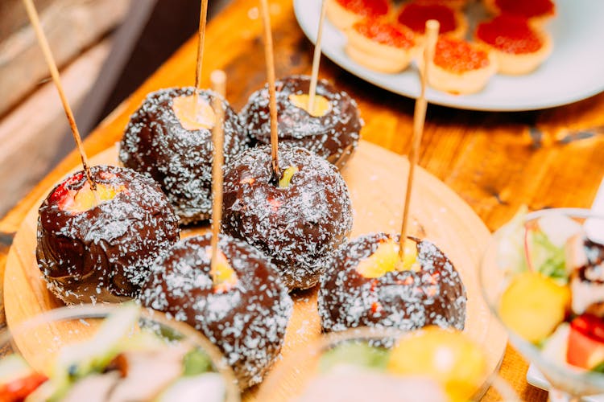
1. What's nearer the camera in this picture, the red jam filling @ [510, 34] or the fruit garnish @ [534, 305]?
the fruit garnish
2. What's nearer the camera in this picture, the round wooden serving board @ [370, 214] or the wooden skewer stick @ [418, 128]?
the wooden skewer stick
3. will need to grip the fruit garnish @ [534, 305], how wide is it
approximately 3.0 cm
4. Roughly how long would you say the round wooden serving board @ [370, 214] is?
approximately 27.1 cm
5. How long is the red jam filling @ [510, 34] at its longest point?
approximately 4.7 cm
